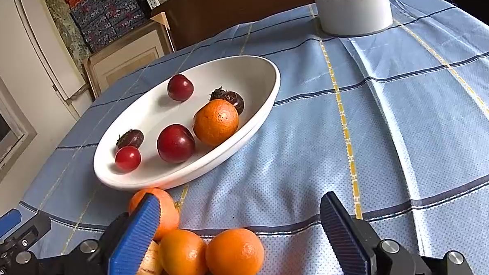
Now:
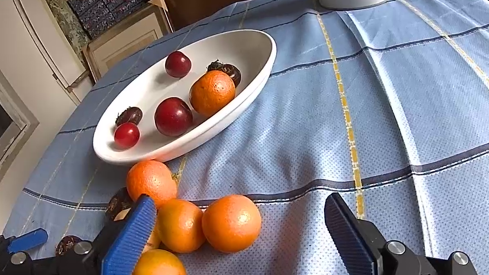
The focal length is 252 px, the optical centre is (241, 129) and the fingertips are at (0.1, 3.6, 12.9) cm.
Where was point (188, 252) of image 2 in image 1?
out of view
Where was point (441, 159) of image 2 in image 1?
[440, 193]
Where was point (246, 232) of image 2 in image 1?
[249, 261]
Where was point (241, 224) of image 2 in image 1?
[244, 253]
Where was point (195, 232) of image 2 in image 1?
[198, 263]
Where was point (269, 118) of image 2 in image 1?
[272, 149]
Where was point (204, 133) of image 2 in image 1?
[208, 164]
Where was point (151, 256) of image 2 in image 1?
out of view
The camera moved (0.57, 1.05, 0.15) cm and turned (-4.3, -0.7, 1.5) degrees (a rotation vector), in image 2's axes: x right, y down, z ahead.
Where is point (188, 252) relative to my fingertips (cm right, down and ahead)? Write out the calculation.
Same point in image 1: out of view, so can't triangulate
Depth ≈ 15.2 cm
Right of the camera ≈ -3.6 cm
Down from the camera ≈ 8.2 cm
Offset = (right, down, depth) - fingertips = (-3.6, 8.2, 15.2) - (0.1, 3.6, 12.9) = (-3.7, 4.6, 2.3) cm
Between the fingers? no
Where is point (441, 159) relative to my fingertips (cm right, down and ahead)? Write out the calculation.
Same point in image 1: (440, 193)
Lens distortion: too large to triangulate
Depth ≈ 13.0 cm
Right of the camera ≈ 13.6 cm
Down from the camera ≈ 2.0 cm
Offset = (right, down, depth) - fingertips = (13.6, 2.0, 13.0) - (0.1, 3.6, 12.9) = (13.5, -1.6, 0.1) cm
Between the fingers? no
